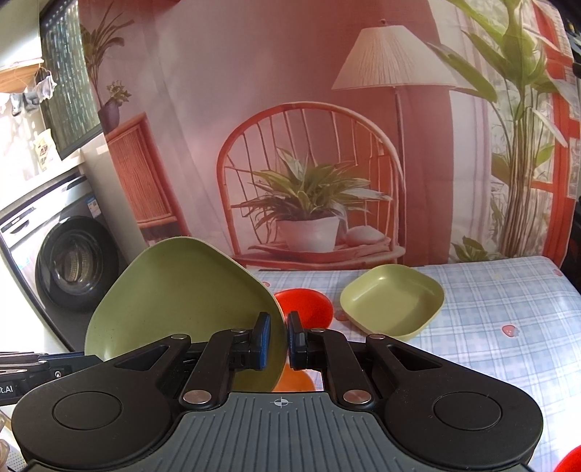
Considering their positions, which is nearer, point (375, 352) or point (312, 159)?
point (375, 352)

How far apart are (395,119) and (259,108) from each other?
0.27 metres

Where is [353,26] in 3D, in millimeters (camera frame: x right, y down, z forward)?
(132, -411, 347)

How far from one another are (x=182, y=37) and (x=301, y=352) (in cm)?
63.7

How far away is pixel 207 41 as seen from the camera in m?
0.42

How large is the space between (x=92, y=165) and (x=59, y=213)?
1.058 feet

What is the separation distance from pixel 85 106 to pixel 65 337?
139.0cm

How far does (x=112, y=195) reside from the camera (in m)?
1.22

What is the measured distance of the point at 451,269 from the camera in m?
0.44

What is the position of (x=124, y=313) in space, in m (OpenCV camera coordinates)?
(-0.125, 0.047, 0.187)

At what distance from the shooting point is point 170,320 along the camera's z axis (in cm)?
18.9

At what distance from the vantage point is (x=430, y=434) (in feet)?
0.13

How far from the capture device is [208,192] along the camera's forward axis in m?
0.63

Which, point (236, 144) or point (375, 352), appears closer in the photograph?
point (375, 352)

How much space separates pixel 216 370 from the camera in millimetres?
67

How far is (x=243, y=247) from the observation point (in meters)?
0.70

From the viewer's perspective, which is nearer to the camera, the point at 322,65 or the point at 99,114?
the point at 322,65

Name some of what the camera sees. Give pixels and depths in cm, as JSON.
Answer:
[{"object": "green dish", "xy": [393, 301], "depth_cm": 40.6}]
